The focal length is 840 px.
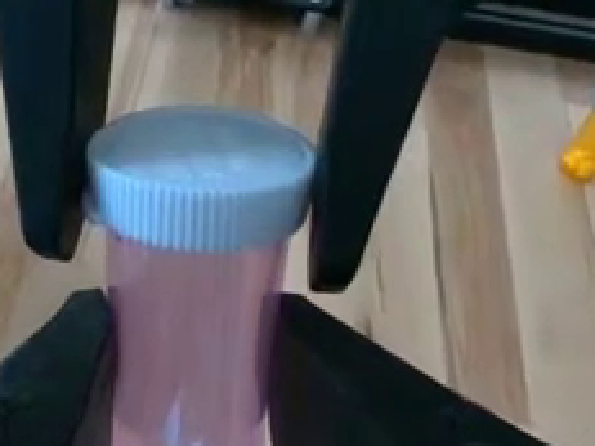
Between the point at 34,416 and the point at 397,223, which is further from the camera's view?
the point at 397,223

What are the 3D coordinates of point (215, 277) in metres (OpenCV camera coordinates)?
(-0.009, 0.006, 0.092)

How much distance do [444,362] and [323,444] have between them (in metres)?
0.378

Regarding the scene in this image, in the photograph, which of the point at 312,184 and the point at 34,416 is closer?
the point at 34,416

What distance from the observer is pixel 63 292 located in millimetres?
429

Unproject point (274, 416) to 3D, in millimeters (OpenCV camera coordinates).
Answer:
(-3, 23, 100)

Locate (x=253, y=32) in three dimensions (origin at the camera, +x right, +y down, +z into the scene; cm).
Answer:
(-3.3, -13.6, 59.6)

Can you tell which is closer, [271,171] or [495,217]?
[271,171]

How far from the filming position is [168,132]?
4.11 inches

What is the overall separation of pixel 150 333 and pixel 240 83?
0.477 m

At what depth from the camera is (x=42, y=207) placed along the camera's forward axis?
0.328 ft

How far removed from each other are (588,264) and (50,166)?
46.3cm

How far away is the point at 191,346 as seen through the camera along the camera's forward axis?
0.096m

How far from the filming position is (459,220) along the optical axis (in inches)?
20.44

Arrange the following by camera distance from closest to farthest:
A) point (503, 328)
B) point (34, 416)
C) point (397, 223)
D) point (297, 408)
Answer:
point (34, 416), point (297, 408), point (503, 328), point (397, 223)

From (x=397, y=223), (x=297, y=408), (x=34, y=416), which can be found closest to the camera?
(x=34, y=416)

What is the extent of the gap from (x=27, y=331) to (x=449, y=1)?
1.162 feet

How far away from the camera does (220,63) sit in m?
0.569

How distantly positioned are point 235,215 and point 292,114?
466mm

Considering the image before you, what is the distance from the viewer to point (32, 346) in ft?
0.274

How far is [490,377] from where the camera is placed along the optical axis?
455 millimetres

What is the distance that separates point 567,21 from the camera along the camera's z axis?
2.111 feet
